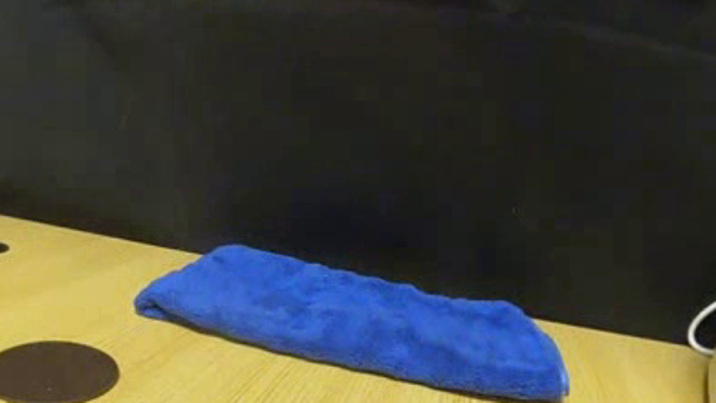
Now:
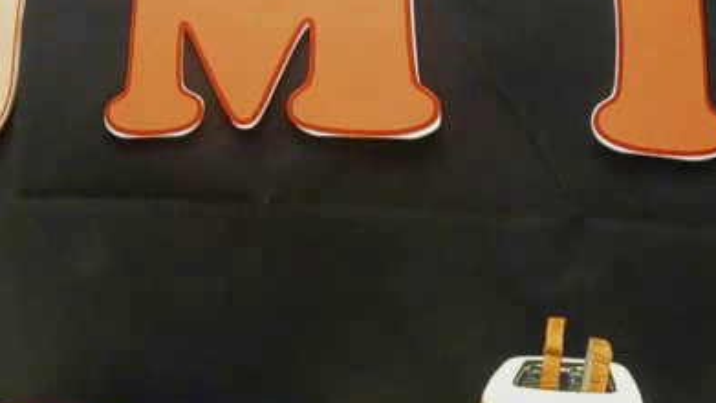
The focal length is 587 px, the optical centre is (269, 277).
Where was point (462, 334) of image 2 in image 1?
[700, 197]
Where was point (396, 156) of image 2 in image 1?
out of view
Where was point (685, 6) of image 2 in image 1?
out of view
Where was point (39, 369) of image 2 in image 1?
[193, 193]
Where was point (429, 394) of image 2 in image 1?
[652, 263]
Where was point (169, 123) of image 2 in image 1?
out of view
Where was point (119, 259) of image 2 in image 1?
[318, 69]
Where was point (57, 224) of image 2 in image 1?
[239, 28]
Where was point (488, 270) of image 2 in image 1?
out of view
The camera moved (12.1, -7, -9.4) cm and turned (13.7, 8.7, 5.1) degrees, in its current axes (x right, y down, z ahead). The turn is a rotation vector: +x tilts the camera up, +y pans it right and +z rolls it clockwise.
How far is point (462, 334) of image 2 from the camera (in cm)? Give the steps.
In image 1: (700, 197)
Lens distortion: too large to triangulate
Depth ≈ 56.4 cm
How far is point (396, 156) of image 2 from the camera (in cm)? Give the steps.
In image 1: out of view, so can't triangulate
Depth ≈ 55.4 cm
